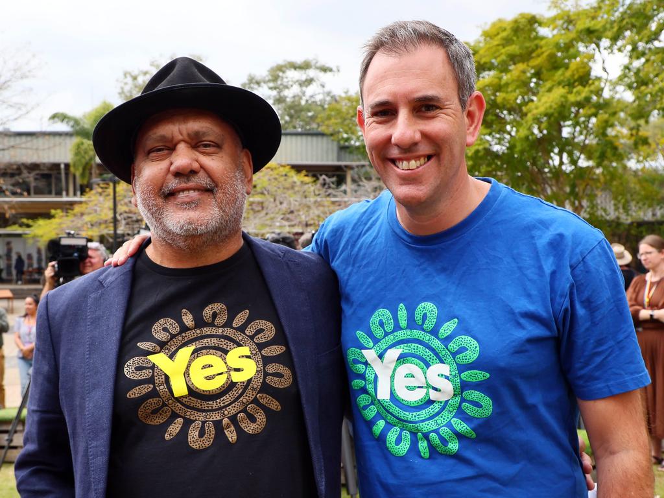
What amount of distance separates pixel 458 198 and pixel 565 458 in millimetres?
871

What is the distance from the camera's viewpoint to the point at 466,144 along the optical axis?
2133 millimetres

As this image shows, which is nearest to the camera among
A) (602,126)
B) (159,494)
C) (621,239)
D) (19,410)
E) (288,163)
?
(159,494)

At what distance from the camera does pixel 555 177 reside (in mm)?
18312

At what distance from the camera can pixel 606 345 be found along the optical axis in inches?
73.3

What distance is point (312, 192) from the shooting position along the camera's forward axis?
23.7 meters

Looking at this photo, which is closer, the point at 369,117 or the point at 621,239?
the point at 369,117

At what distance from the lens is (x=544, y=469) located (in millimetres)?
1925

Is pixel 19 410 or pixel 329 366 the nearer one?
pixel 329 366

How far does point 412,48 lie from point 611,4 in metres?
12.4

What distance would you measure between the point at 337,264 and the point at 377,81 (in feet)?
2.30

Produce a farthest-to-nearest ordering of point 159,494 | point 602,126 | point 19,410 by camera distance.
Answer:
point 602,126, point 19,410, point 159,494

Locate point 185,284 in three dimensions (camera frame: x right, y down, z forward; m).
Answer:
(-0.51, 0.13, 2.25)

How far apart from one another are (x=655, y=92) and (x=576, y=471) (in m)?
11.5

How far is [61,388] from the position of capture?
7.07 ft

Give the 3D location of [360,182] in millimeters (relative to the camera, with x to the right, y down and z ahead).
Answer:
(1205, -2776, 26828)

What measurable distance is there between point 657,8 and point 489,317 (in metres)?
11.9

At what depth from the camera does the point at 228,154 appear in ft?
7.78

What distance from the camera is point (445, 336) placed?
6.42ft

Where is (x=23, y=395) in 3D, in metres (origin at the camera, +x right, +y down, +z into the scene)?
(-2.78, 1.32, 5.79)

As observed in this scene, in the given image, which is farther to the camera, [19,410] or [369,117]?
[19,410]

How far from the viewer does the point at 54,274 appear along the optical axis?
627 cm

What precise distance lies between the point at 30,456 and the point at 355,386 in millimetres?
1130
